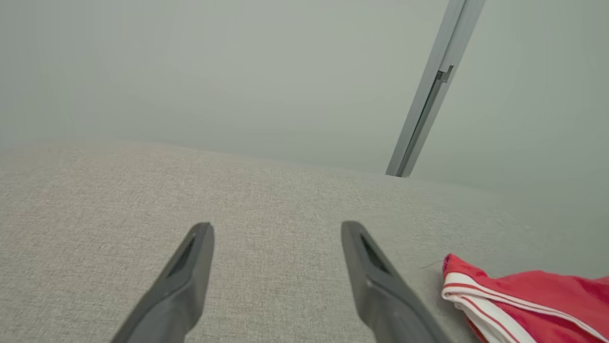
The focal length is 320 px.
In this picture, how far from the camera is pixel (148, 67)?
0.626 m

In this picture, how far from the camera is pixel (424, 103)?
0.715 m

In this picture, how far from the camera is pixel (190, 139)?
0.700 m

In this picture, how far from the camera is pixel (557, 59)?
0.682 m

